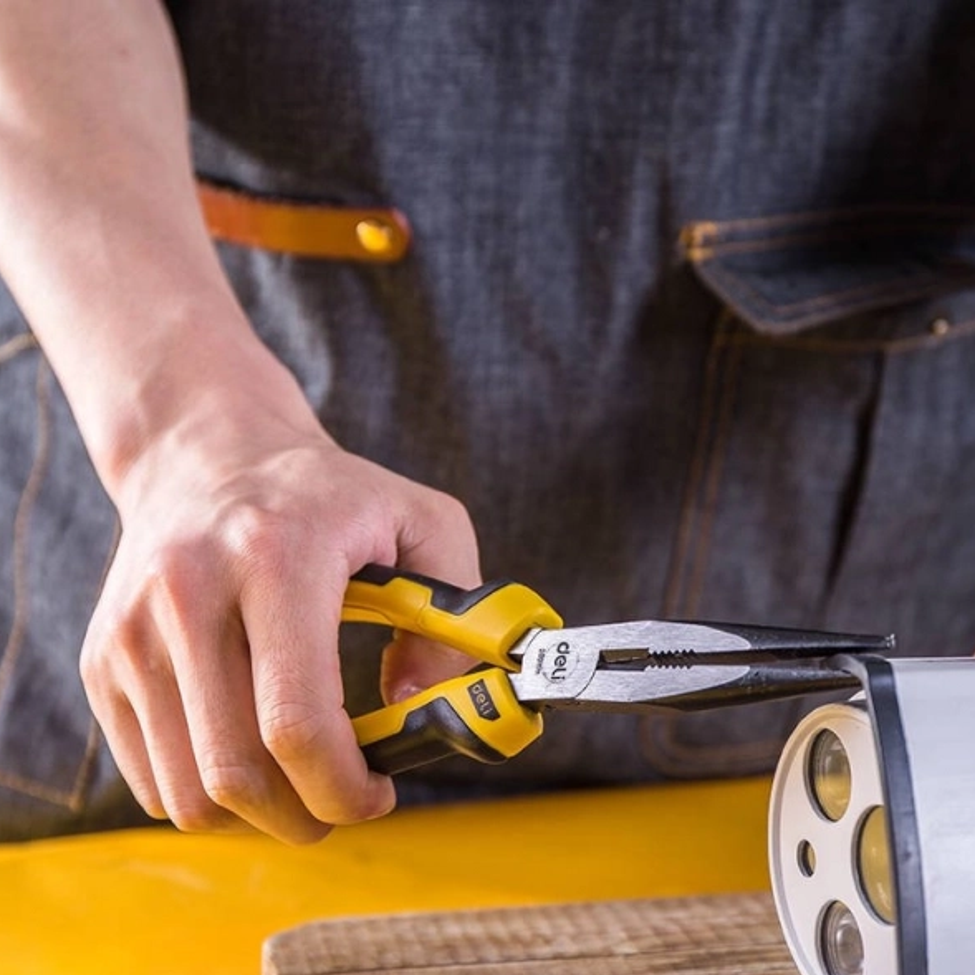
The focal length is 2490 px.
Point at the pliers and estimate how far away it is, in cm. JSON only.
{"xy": [565, 664], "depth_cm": 65.3}
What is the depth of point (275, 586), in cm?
63.8
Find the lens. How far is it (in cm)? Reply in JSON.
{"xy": [876, 864], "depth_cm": 65.0}
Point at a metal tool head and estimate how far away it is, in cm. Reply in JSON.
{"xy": [679, 664], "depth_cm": 64.8}
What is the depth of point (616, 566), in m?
0.876
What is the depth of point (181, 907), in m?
0.784
